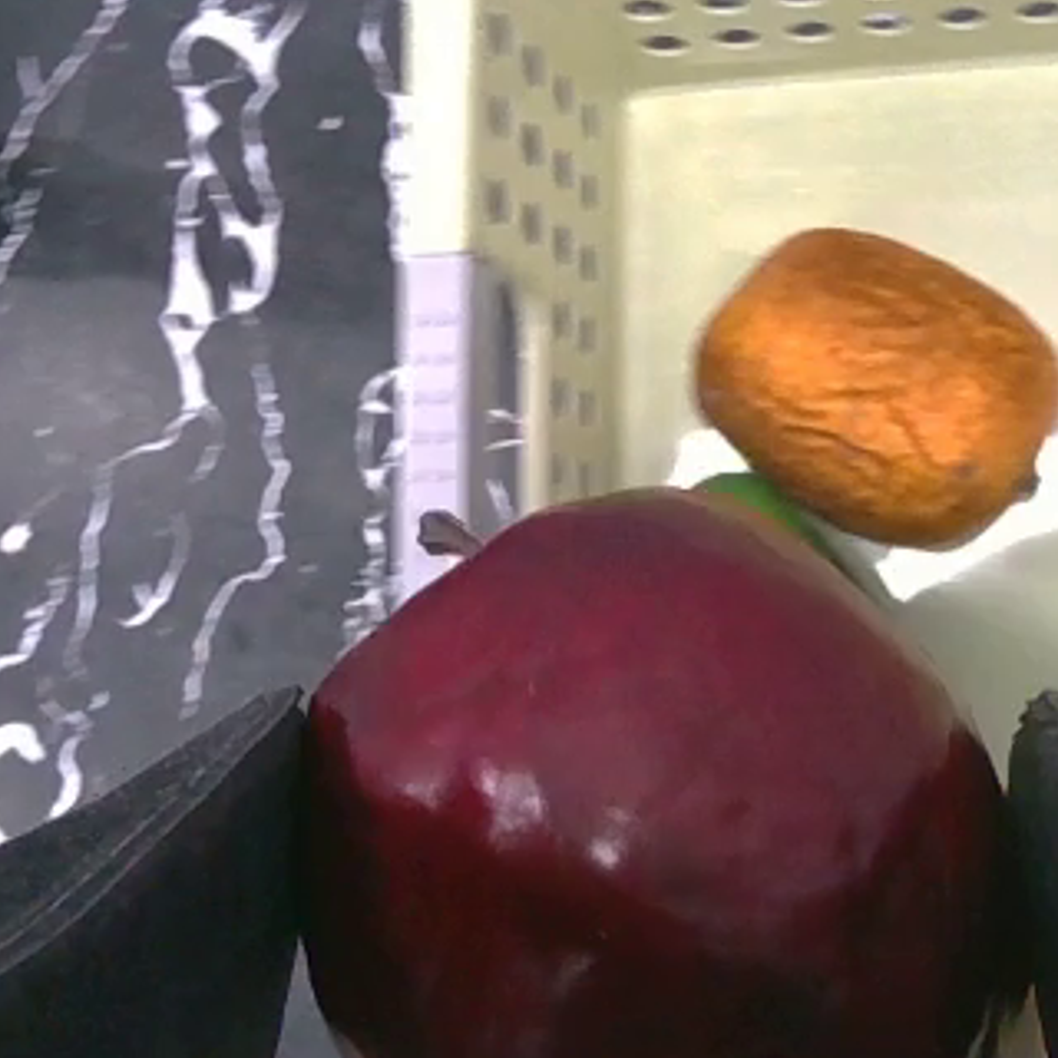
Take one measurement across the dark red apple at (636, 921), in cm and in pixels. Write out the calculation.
Physical size ≈ 6.5 cm
Edge pixels: (308, 971), (1011, 865)
Apparent size = sqrt((1011 - 308)^2 + (971 - 865)^2) = 711 px
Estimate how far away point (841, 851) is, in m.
0.118
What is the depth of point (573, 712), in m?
0.119
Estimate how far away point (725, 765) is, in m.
0.118
